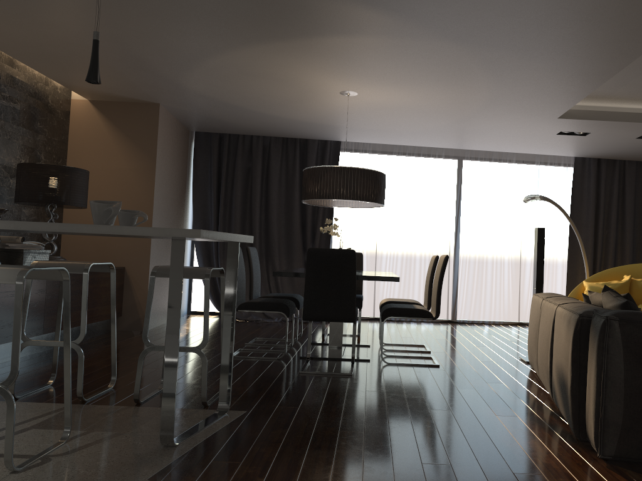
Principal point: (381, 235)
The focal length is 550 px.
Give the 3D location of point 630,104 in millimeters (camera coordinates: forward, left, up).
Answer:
(5960, -2689, 1407)

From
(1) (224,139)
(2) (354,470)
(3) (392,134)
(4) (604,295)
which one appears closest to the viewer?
(2) (354,470)

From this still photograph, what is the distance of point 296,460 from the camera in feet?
7.98

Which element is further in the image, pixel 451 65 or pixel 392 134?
pixel 392 134

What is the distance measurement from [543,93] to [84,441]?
4.47m

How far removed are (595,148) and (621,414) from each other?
18.0 ft

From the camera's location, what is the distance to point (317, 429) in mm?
2876

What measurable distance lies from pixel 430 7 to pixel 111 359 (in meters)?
3.04

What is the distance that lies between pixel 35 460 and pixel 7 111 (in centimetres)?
397

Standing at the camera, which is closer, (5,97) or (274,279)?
(5,97)

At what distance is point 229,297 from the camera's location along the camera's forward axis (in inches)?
123

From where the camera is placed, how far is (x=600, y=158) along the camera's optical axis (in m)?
7.96

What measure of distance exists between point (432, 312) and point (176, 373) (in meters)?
2.86

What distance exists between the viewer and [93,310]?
5.35m

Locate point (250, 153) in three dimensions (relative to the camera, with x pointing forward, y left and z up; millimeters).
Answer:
(7770, 1847, 1155)

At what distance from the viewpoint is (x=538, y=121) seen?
609 cm

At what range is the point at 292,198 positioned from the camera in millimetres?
7745

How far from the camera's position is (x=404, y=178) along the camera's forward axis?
8.18m

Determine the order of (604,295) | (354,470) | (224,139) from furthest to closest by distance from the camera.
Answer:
(224,139) > (604,295) > (354,470)

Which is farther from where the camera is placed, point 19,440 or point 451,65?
point 451,65

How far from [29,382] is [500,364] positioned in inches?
143

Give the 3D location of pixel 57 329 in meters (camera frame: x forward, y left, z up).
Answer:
(3.55, 2.09, -0.61)

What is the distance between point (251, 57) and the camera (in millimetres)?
4522
